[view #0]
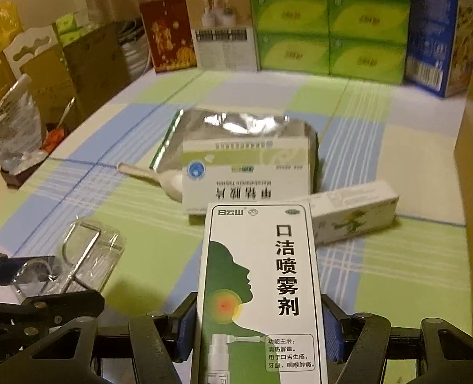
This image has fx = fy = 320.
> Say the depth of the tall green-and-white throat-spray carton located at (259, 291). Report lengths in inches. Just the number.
4.9
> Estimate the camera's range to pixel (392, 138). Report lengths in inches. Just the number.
15.0
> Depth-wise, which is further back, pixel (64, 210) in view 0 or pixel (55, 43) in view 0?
pixel (55, 43) in view 0
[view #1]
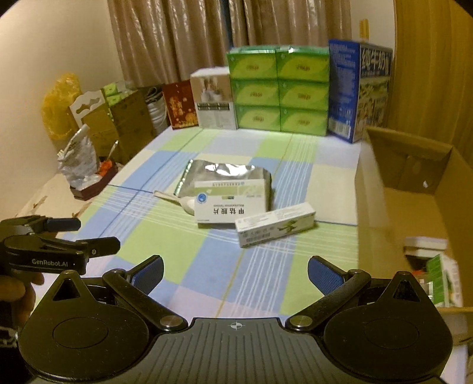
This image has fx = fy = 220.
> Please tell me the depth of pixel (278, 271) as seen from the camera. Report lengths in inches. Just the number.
12.0
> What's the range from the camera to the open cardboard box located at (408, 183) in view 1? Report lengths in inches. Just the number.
14.2
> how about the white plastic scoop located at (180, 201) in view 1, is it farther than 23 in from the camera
no
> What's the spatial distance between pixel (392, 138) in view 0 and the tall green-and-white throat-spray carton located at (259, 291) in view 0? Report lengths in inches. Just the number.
13.3
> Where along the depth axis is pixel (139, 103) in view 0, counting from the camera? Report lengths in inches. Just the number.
22.0
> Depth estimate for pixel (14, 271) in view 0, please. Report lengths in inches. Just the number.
7.1
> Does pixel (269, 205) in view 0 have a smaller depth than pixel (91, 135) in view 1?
yes
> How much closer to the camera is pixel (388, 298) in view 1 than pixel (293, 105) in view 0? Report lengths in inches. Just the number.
16.3
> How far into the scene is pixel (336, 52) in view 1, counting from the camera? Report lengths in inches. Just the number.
16.1
